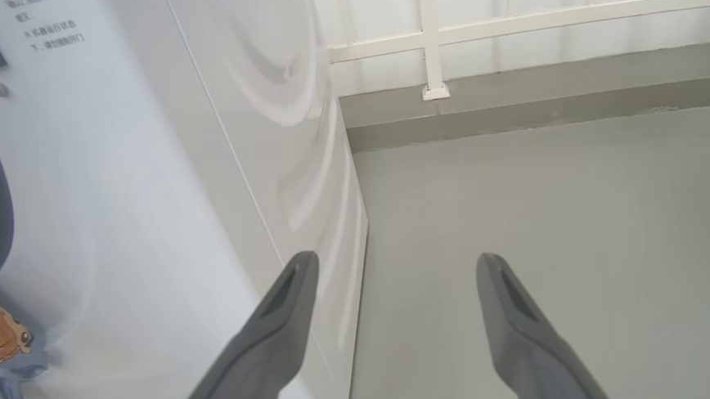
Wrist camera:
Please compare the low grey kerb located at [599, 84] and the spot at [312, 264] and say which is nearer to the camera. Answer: spot at [312, 264]
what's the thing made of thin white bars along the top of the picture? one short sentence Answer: it's a white railing.
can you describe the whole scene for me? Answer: two grey gripper fingers point out over a smooth, bare grey floor. on the left is a big shiny white panel with some chinese text near the top, and a bit of something brown and blue-grey shows in the bottom left corner. at the back there's a low grey ledge with white bars above it.
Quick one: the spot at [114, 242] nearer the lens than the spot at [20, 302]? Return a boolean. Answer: True
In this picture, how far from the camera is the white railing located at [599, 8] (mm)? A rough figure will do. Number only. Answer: 963
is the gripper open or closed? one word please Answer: open
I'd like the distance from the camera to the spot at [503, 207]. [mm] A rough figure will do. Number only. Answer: 765
